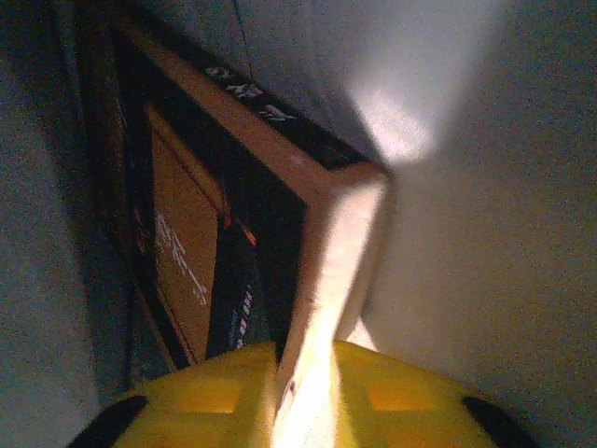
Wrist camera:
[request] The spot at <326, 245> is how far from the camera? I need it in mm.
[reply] 68
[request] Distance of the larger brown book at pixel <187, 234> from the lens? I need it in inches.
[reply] 4.8
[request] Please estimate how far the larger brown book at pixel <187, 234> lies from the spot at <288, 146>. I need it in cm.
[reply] 6.3
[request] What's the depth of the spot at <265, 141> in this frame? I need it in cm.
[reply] 7.8
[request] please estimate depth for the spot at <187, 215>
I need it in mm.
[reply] 120
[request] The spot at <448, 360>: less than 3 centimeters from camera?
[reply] no
